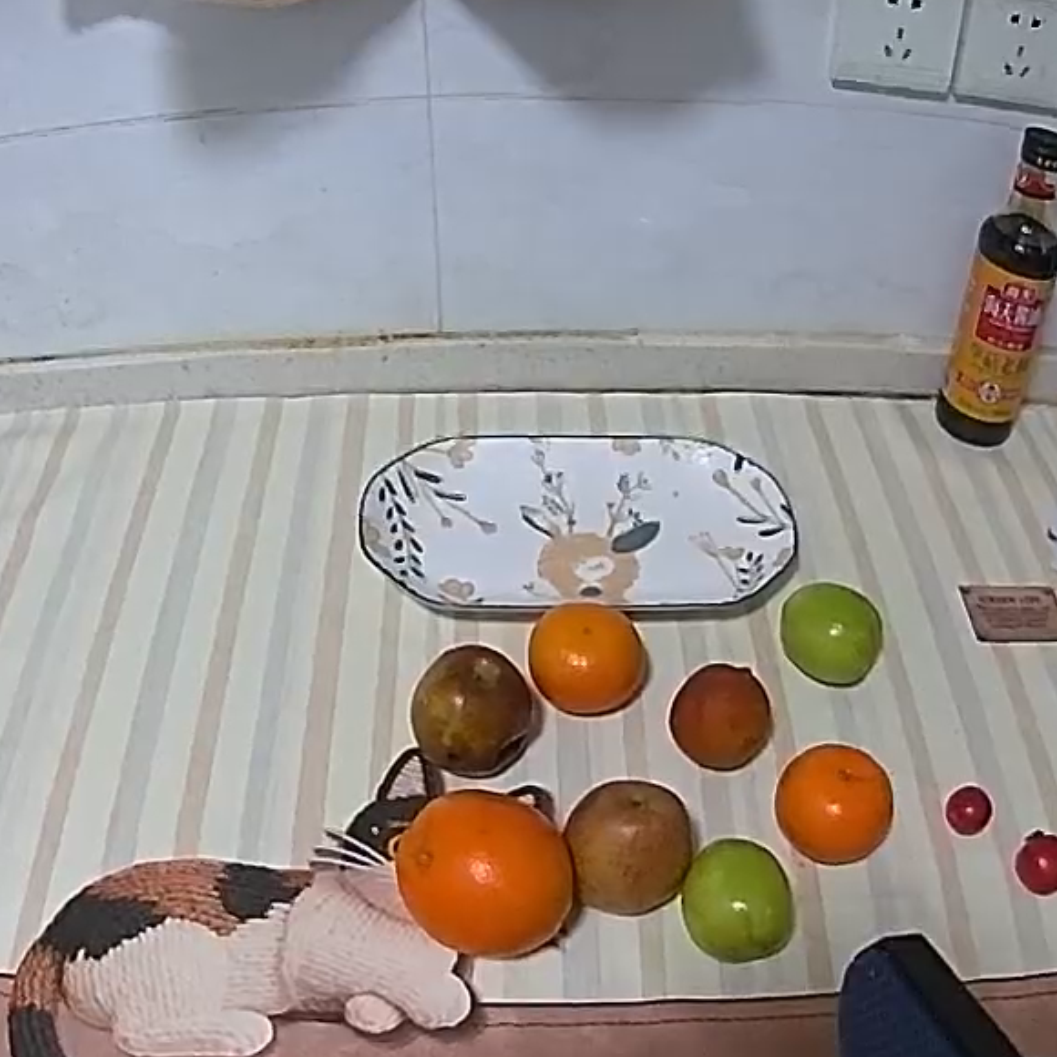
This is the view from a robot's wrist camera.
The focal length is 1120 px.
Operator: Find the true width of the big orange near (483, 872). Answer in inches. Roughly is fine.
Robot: Best guess: 3 in.
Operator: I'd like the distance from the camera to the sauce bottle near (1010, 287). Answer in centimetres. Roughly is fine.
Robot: Close to 64 cm.
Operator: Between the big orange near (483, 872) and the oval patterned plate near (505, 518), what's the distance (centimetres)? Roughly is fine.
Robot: Roughly 29 cm.
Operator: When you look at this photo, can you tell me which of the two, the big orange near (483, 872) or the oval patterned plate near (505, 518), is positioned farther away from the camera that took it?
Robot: Farther: the oval patterned plate
